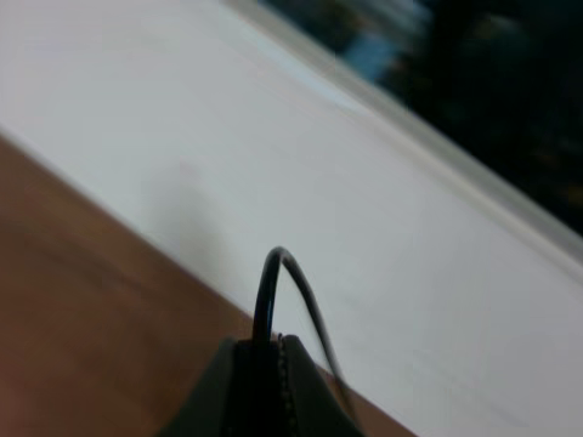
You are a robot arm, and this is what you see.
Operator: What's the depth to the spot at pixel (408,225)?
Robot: 47.2 cm.
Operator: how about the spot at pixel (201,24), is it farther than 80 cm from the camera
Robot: No.
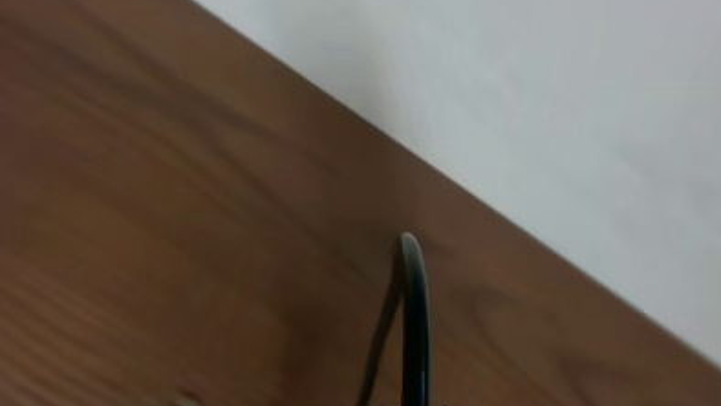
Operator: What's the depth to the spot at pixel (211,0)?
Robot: 55.8 cm.
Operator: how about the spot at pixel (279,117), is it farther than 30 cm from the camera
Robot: Yes.
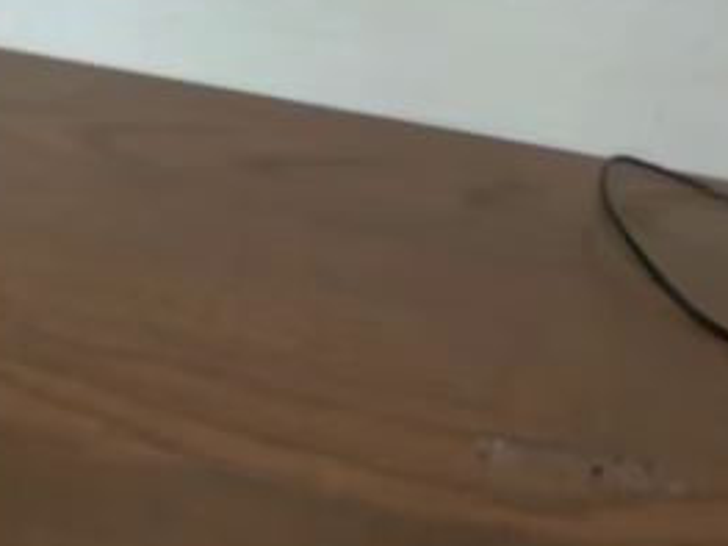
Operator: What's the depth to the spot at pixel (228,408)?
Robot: 35.9 cm.
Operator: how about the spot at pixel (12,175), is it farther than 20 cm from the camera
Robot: Yes.
